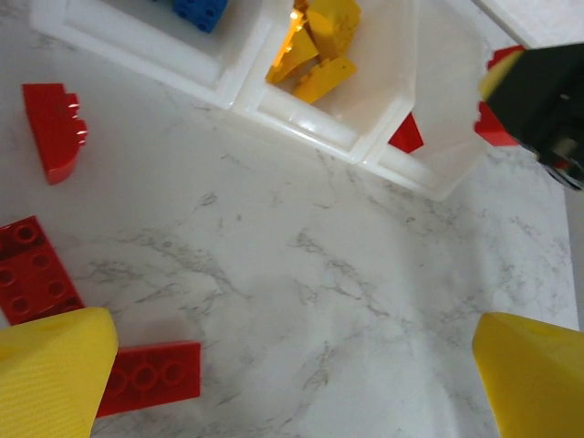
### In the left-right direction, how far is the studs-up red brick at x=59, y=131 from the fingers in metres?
Should be 0.127 metres left.

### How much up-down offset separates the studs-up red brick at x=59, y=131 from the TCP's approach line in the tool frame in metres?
I'd say 0.019 metres up.

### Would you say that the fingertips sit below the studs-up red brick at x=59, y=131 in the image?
Yes.

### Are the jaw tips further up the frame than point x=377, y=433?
Yes.

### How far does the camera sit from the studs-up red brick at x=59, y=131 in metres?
Roughly 0.189 metres.

